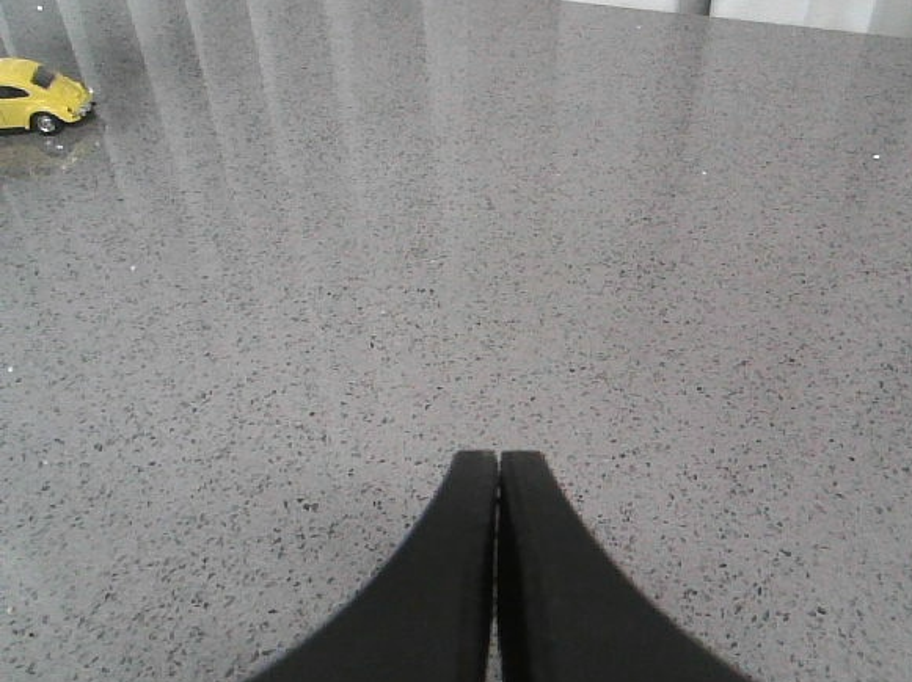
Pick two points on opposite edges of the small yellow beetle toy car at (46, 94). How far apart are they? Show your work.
Physical size: about 4.9 cm
Endpoints: (46, 68), (46, 134)
Apparent size = 134 - 68 = 66 px
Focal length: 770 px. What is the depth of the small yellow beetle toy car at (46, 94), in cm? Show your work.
Distance = focal length * physical size / apparent size = 770 * 4.9 / 66 = 57.2 cm
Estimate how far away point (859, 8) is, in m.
0.640
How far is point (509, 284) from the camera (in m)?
0.418
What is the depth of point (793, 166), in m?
0.502
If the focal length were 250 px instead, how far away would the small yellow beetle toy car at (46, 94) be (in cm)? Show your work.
Distance = focal length * physical size / apparent size = 250 * 4.9 / 66 = 18.6 cm
